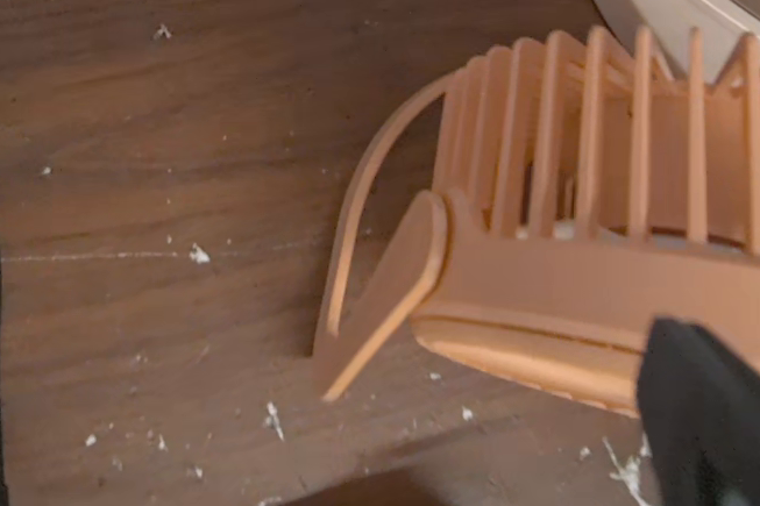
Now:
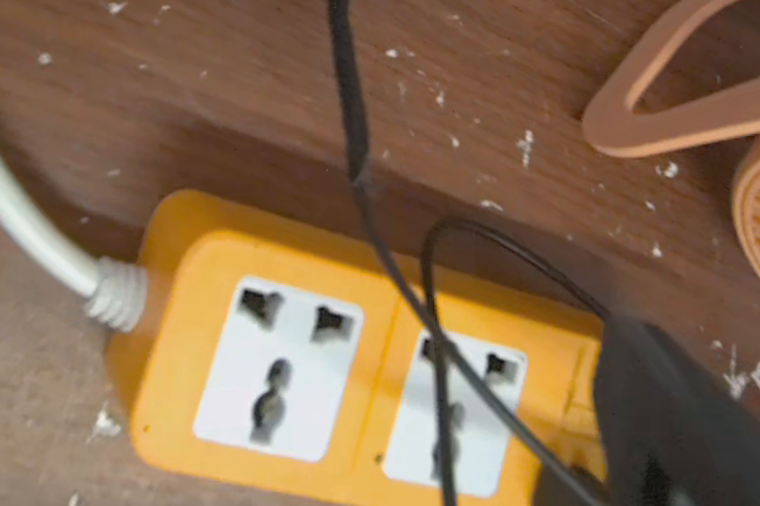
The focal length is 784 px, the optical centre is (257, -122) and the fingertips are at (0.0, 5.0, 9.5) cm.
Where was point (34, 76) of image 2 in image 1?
out of view
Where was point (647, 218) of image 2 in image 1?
[439, 390]
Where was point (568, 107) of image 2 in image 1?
[299, 350]
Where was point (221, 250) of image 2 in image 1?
out of view
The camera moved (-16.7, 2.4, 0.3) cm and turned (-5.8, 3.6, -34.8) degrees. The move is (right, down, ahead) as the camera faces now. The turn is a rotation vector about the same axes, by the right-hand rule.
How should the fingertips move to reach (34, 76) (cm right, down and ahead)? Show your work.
In image 1: out of view, so can't triangulate
Estimated depth ≈ 19.4 cm
Right of the camera ≈ -5.5 cm
Down from the camera ≈ 4.6 cm
Offset = (right, down, depth) - fingertips = (-5.5, 4.6, 19.4) - (0.0, 5.0, 9.5) = (-5.5, -0.4, 9.9) cm
If I closed now, would that point be between the fingertips? no
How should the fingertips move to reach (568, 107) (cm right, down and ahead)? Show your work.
In image 1: (299, 350)
Lens distortion: small
Corrected for the turn = (299, 350) rotated by (5.8, -3.6, 34.8) degrees = (9, 185)
Disparity in x = 9 - 568 = -559 px
Pixels from centre = 9 - 257 = -248 px
Depth = (focal length · move right - pixels from centre · move ahead) / disparity = (784 · (-16.7) - (-248) · 0.3) / (-559) = (-13092.8 - (-74.4)) / (-559) = -13018.4 / (-559) = 23.3 cm
Right of the camera ≈ 9.3 cm
Down from the camera ≈ 6.3 cm
Offset = (right, down, depth) - fingertips = (9.3, 6.3, 23.3) - (0.0, 5.0, 9.5) = (9.3, 1.3, 13.8) cm
If I closed now, would that point be between the fingertips? no
